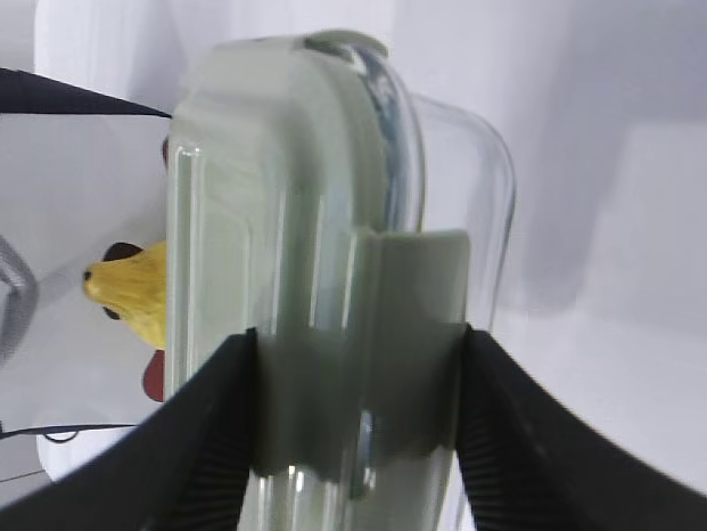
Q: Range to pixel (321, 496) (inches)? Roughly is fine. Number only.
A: 4
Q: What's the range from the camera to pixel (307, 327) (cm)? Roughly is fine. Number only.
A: 10
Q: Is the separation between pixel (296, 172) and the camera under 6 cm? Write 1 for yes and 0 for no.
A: 0
